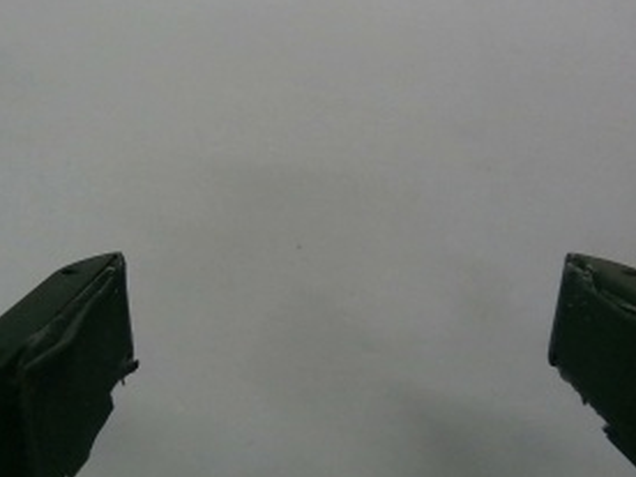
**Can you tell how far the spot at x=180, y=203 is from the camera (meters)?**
Its depth is about 0.165 m.

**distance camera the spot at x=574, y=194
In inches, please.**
The spot at x=574, y=194 sits about 6.6 in away.

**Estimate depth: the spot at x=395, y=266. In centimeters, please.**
It's roughly 15.3 cm from the lens.

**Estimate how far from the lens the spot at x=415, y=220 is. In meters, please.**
It's about 0.162 m away.

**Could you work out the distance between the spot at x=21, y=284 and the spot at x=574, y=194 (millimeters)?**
They're about 178 mm apart.

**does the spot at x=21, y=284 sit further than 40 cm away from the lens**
nope

